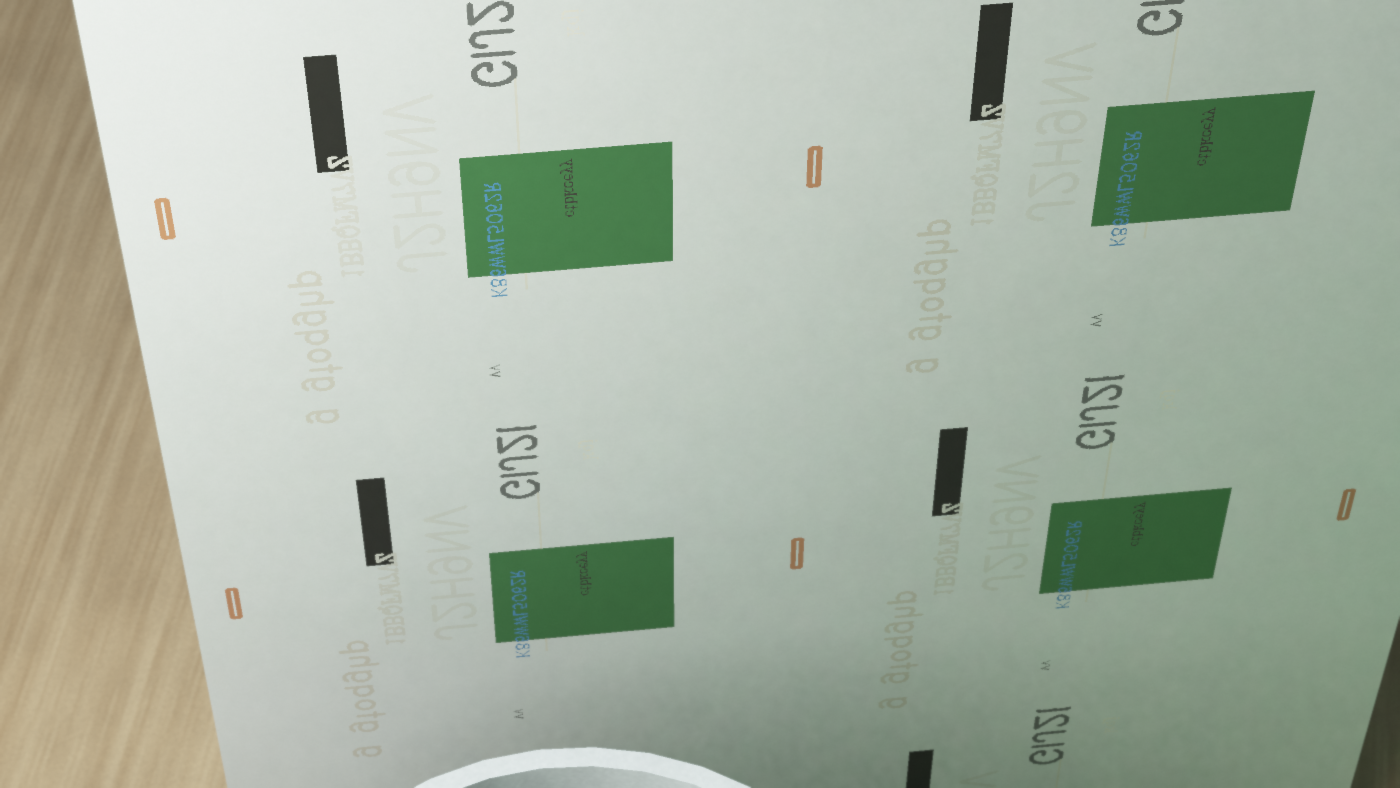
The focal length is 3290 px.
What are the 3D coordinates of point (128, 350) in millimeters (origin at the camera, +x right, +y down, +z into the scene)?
(-105, -8, 605)

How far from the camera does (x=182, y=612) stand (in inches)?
22.35

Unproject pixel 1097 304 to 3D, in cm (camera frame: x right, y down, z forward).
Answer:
(5.1, -1.2, 42.5)

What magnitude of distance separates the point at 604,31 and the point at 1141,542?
0.131m

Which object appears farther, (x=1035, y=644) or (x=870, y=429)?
(x=1035, y=644)

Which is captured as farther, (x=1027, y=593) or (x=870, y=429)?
(x=1027, y=593)

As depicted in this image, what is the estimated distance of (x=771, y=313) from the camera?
16.48 inches

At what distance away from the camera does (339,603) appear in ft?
1.495

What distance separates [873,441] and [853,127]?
61mm

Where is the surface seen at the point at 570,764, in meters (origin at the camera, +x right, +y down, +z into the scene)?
(-0.018, 0.050, 0.445)

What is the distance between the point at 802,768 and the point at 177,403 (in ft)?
0.423

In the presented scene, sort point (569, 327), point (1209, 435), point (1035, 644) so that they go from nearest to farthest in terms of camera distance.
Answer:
point (569, 327) < point (1209, 435) < point (1035, 644)

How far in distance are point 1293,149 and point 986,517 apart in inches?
3.05

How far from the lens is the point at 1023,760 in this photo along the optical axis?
1.663 ft

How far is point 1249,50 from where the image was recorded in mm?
392

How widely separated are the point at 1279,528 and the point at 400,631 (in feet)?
0.411

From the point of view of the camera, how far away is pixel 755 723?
0.491 metres

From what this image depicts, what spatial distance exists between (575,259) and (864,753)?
124mm

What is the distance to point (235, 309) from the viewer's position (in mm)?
407

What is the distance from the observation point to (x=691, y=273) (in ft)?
1.348

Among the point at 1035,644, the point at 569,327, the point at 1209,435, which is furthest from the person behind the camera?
the point at 1035,644

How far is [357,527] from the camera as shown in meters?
0.443
